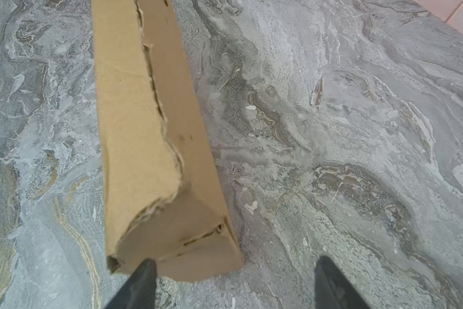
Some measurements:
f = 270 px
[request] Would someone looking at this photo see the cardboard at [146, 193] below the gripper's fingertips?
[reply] No.
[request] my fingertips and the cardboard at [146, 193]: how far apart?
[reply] About 0.047 m.
